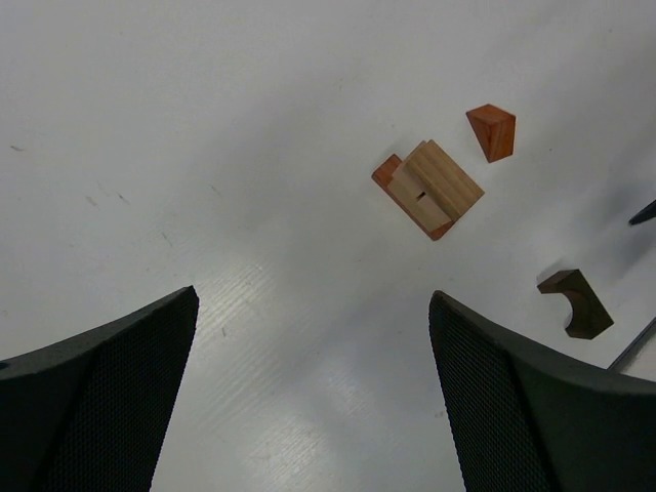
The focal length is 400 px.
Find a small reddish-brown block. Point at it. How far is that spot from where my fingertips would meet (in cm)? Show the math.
Where the fingertips would meet: pixel (310, 296), depth: about 14.9 cm
Small reddish-brown block: pixel (493, 123), depth: about 38.5 cm
Ahead = object depth - fingertip depth = 38.5 - 14.9 = 23.6 cm
Right of the fingertips: about 16.7 cm
Down from the fingertips: about -13.8 cm
Straight-line distance = sqrt(ahead^2 + right^2 + down^2) = sqrt(23.6^2 + 16.7^2 + (-13.8)^2) = 32.0 cm
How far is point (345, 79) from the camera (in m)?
0.410
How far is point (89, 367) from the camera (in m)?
0.084
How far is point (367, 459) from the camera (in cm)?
36.1
